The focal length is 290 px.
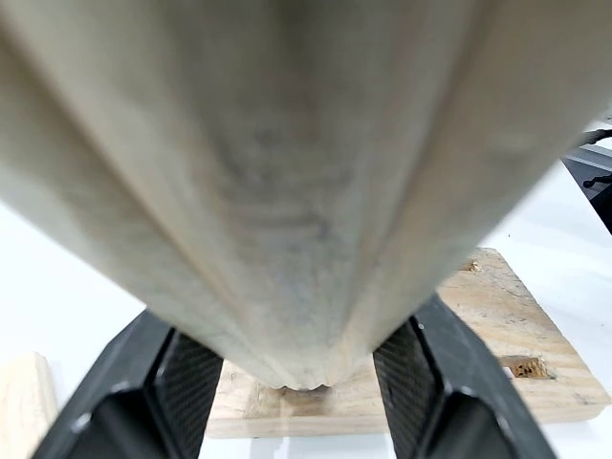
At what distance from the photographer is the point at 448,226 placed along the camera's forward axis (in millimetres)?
45

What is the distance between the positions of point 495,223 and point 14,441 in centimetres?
18.0

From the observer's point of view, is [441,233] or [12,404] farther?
[12,404]

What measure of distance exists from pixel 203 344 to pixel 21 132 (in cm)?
5.3

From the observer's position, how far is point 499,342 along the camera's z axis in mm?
142

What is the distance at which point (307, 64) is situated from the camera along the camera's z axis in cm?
3.0

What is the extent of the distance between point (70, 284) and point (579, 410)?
288 millimetres

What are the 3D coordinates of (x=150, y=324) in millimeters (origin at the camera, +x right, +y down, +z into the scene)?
(-35, 18, 64)

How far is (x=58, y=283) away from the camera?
187mm

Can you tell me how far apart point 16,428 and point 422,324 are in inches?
6.47

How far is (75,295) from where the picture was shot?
0.183m

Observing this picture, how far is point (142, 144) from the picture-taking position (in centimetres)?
3.5

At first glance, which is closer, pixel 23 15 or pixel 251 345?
pixel 23 15

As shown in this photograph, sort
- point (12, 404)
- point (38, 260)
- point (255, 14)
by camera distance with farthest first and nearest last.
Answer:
point (38, 260), point (12, 404), point (255, 14)

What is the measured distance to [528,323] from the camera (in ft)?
0.500

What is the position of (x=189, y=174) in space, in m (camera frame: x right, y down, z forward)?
(-0.015, -0.009, 0.037)

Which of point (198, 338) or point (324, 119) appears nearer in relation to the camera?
point (324, 119)

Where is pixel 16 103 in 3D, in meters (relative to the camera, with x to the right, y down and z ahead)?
(-0.033, -0.016, 0.032)

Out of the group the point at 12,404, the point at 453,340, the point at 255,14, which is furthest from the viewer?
the point at 12,404

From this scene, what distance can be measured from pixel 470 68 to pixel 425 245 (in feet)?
0.082

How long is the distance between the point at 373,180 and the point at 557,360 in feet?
0.542

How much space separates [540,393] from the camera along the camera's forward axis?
0.129 metres

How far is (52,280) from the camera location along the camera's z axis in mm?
188
